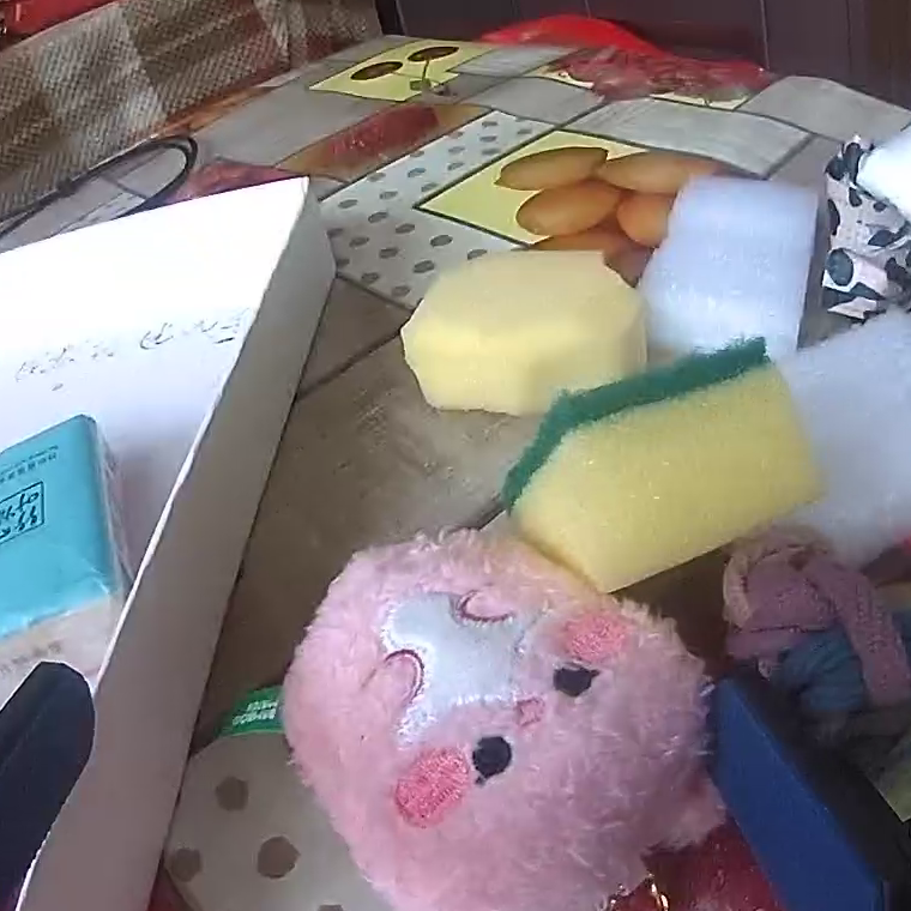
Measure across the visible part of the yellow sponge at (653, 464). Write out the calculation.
Actual span ≈ 2.9 cm
Endpoints: (619, 381), (692, 557)
Apparent span = √((692 - 619)² + (557 - 381)²) = 191 px
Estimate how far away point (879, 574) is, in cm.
13.4
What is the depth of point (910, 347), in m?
0.15
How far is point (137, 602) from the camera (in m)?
0.13
